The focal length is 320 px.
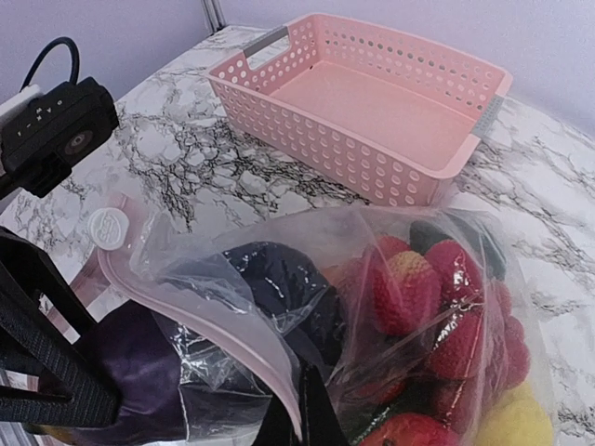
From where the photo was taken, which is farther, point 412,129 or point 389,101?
point 389,101

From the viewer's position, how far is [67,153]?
113mm

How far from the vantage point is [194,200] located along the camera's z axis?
13.36 inches

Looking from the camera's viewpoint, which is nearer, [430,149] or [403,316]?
[403,316]

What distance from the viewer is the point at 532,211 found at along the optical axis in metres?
0.266

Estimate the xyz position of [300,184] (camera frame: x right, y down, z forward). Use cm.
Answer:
(1.1, -3.7, 32.8)

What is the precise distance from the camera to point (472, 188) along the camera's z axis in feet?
0.961

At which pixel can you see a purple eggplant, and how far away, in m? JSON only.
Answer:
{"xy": [121, 372], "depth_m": 0.088}

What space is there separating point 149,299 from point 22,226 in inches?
18.50

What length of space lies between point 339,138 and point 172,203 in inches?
7.78

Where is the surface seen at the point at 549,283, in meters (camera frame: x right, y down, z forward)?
(0.239, 0.058, 0.223)

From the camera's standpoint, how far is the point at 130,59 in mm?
568

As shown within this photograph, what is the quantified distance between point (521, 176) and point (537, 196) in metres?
0.031

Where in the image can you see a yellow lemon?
[521,418]

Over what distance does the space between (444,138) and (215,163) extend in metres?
0.270

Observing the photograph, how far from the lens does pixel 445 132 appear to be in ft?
1.113

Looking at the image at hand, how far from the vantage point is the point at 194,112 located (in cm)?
43.6

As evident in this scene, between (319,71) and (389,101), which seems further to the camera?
(319,71)

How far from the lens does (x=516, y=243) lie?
25.1 cm
